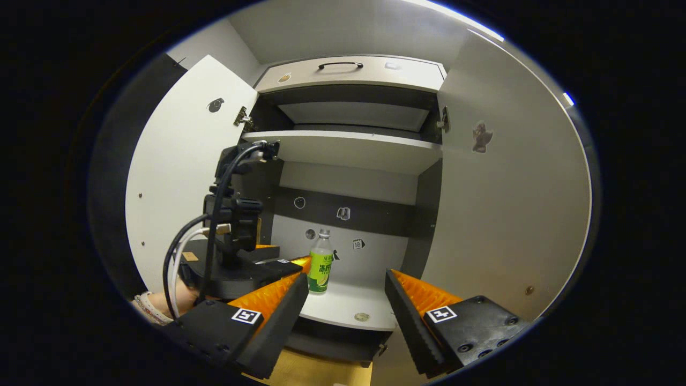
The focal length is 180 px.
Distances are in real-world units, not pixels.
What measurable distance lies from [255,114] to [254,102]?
0.134ft

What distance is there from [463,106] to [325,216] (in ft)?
1.640

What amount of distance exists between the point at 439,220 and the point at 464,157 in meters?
0.130

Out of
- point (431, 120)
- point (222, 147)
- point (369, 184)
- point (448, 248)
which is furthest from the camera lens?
point (369, 184)

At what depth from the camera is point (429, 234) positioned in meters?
0.310

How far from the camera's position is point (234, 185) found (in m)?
0.384

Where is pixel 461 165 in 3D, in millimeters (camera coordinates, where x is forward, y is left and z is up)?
(204, -172, 53)

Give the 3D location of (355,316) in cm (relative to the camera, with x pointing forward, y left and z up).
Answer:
(30.8, -2.6, -31.4)

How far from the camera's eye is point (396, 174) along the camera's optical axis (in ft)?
1.730

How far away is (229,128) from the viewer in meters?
0.310

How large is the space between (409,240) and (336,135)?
1.292 feet

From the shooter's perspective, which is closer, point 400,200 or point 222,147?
point 222,147

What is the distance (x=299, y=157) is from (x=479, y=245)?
53.6 cm

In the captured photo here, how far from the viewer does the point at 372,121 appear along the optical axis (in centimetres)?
53.3

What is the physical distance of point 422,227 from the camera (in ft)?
1.229

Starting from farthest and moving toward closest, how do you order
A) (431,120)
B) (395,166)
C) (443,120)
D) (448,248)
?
(395,166)
(431,120)
(443,120)
(448,248)

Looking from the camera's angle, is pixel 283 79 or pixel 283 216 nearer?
pixel 283 79

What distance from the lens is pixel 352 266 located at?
52.0 cm

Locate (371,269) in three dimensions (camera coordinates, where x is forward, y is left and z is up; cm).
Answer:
(51.0, -9.1, -26.9)

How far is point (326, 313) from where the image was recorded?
30.6 cm

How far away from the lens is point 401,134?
561 mm

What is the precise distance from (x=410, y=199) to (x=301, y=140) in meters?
0.375

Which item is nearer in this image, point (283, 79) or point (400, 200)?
point (283, 79)
